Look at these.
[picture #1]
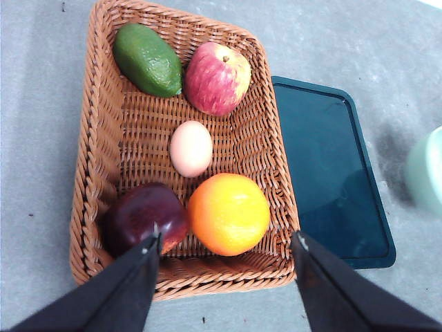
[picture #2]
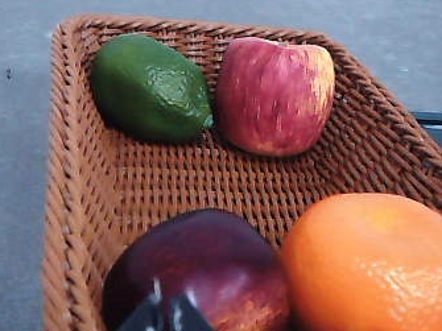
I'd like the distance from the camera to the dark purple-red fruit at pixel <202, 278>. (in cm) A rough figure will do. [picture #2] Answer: About 20 cm.
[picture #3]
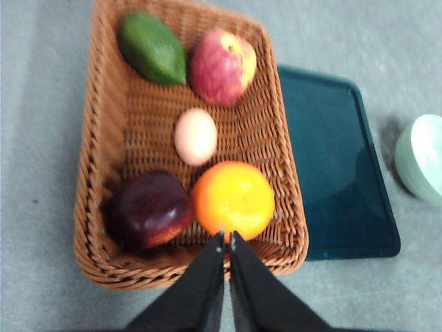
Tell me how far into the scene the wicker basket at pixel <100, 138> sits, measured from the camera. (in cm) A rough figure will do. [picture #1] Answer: The depth is 27 cm.
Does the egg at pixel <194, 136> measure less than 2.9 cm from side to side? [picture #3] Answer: no
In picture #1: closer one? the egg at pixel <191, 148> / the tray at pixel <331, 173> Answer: I'd say the egg.
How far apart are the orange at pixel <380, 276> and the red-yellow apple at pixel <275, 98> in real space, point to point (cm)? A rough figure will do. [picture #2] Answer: Around 14 cm, point to point.
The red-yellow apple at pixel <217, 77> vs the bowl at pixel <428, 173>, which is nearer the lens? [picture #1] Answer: It looks like the red-yellow apple is nearer.
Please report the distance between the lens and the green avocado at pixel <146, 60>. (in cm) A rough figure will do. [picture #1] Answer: I'd say 32 cm.
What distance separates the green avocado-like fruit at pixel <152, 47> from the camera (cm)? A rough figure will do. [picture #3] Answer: That's 31 cm.
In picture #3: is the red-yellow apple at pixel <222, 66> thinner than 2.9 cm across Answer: no
